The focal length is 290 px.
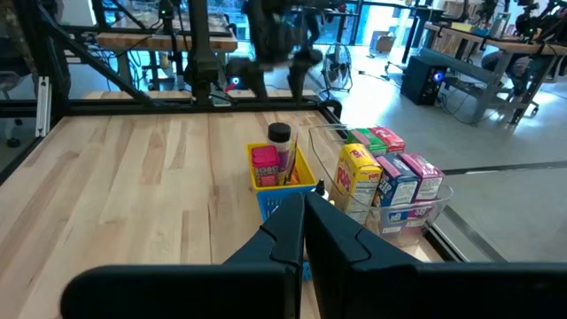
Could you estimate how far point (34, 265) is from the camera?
0.393 meters

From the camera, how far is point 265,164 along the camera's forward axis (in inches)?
20.39

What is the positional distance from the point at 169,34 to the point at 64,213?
1.383 meters

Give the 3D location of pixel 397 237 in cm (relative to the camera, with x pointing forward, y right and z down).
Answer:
(46.7, 18.7, 12.5)

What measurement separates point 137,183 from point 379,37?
5.143 m

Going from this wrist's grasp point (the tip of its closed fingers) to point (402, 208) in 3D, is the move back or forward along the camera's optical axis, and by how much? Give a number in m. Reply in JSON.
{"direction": "forward", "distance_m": 0.329}

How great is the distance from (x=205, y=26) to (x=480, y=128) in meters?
3.165

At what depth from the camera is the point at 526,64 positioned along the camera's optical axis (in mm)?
2785

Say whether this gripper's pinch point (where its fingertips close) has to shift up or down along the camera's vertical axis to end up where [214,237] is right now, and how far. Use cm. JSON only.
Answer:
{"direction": "down", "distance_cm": 10.6}

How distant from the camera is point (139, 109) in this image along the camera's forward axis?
79.6 cm

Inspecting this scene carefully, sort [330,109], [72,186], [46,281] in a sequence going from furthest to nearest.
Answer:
[330,109]
[72,186]
[46,281]

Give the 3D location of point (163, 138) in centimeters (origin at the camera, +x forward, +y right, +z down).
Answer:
(70.3, -28.8, -5.1)

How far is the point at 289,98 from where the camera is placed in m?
0.949

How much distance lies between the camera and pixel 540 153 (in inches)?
101.41

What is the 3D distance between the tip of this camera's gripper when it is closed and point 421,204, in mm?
387

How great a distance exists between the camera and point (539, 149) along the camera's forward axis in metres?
2.657

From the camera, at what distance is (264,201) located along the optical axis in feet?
1.552

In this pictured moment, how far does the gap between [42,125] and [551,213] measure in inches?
106.37

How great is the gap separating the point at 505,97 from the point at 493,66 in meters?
0.545

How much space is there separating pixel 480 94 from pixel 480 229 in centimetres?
182.6

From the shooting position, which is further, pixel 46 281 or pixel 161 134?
pixel 161 134

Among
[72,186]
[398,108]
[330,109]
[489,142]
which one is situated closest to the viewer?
[72,186]

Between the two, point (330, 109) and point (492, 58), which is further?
point (492, 58)

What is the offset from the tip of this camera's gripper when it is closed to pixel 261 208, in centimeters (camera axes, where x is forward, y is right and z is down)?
(34.4, -4.2, 5.8)

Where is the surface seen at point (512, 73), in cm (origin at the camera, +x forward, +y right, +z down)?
(282.1, 227.4, -85.5)

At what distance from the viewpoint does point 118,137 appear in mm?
688

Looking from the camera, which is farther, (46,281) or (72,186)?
(72,186)
